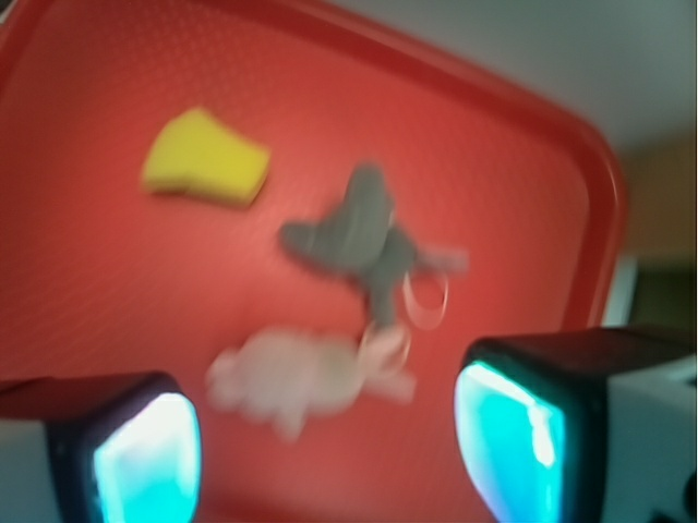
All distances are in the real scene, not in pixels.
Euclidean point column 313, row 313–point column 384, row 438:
84 mm
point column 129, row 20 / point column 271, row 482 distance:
277 mm
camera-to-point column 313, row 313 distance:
202 mm
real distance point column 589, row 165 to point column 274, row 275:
211 mm
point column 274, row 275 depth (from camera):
200 mm
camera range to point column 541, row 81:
206 mm
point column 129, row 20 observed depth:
194 mm
